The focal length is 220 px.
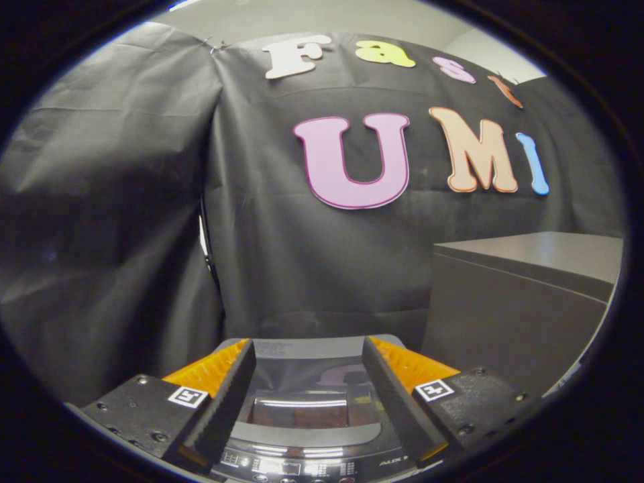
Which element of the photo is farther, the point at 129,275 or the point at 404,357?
the point at 129,275

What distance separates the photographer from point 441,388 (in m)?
0.06

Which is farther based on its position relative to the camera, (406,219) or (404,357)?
(406,219)

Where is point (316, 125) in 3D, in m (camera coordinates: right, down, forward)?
(-0.006, -0.249, 0.357)

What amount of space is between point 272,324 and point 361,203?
306 mm

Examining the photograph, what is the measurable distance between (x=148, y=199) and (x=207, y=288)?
24.1 centimetres

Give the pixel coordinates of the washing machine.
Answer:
(305, 456)

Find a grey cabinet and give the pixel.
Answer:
(513, 315)

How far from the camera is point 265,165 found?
368 mm

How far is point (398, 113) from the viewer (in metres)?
0.35

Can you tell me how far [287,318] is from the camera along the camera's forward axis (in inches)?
15.10

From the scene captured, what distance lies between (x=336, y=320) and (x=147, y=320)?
0.35 meters

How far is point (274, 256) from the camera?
1.241 ft

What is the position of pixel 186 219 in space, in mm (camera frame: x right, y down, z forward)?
(-272, -54, 383)

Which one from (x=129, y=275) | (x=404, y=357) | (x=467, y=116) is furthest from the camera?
(x=467, y=116)

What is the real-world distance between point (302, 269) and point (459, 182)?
1.166ft

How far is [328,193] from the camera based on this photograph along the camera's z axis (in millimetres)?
366

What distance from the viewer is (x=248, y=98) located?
0.36 m

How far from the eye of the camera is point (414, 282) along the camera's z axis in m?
0.37
